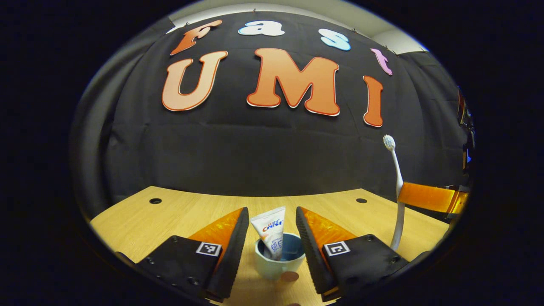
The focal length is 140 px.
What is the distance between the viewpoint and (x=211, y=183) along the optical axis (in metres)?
0.505

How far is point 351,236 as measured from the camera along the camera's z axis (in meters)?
0.070

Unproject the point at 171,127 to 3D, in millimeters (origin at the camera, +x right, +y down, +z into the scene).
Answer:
(-413, -134, 434)

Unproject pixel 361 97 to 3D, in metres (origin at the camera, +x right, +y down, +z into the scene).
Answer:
(0.440, -0.326, 0.507)

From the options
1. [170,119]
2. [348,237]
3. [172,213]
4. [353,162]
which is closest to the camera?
[348,237]

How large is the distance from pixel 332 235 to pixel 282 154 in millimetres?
445

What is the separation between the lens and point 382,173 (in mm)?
591

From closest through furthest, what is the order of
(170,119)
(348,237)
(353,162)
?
(348,237) < (170,119) < (353,162)

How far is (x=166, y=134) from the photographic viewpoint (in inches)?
17.21

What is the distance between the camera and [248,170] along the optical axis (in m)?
0.512

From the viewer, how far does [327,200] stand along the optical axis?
511mm

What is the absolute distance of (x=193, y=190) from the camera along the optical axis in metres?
0.502

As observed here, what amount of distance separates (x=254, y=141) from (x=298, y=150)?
175 mm

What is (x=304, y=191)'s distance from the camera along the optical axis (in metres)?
0.562

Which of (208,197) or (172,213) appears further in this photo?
(208,197)

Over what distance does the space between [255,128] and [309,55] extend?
46.8 cm

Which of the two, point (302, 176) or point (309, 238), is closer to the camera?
point (309, 238)

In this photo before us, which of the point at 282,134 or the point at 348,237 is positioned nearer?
the point at 348,237

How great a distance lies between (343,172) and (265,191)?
0.367 metres

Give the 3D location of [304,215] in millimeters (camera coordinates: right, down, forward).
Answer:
(31, 65, 117)

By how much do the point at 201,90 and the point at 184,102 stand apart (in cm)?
8.7

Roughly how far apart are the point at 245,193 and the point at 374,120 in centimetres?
72.6

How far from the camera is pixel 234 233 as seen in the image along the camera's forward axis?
3.36 inches
